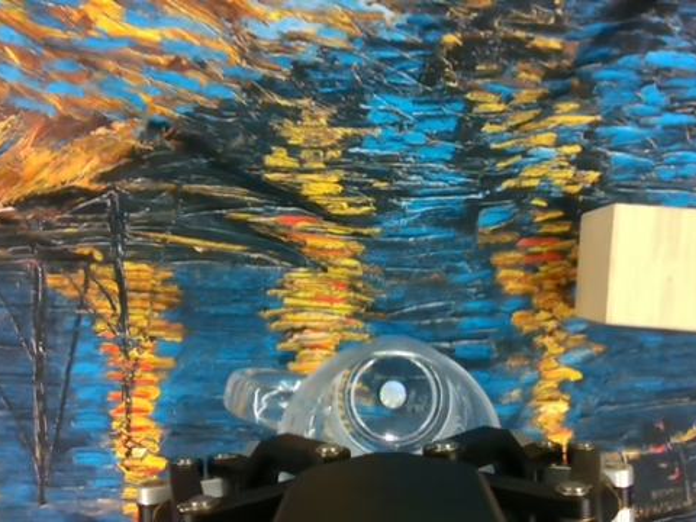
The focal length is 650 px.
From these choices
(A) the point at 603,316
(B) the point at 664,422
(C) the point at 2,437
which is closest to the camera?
(A) the point at 603,316

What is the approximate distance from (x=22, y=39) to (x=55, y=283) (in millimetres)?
147

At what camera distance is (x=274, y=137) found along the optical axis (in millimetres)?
396

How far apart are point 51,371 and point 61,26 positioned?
20.6cm

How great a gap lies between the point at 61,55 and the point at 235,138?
0.378 feet

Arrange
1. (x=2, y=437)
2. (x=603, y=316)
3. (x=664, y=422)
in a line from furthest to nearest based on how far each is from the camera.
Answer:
(x=2, y=437), (x=664, y=422), (x=603, y=316)

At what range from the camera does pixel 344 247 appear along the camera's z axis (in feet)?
1.28

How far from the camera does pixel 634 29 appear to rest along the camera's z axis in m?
0.38

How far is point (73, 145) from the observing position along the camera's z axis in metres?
0.41

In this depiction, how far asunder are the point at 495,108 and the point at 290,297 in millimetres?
166

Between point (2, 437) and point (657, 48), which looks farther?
point (2, 437)

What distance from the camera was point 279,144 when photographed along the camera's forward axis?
396 millimetres

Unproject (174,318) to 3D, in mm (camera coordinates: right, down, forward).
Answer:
(-103, 34, 399)

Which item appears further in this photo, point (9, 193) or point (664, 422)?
point (9, 193)

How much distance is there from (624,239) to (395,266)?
0.13m

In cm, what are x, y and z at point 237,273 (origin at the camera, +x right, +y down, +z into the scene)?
(-6.6, 0.7, 39.7)

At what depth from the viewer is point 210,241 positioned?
0.40m

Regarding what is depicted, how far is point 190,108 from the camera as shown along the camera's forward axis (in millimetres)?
401

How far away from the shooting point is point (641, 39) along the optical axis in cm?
38.0

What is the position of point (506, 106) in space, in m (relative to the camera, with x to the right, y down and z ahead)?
(0.094, -0.092, 0.386)

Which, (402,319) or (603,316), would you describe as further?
(402,319)

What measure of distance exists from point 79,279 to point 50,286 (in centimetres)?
1.8

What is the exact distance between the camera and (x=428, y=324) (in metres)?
0.39
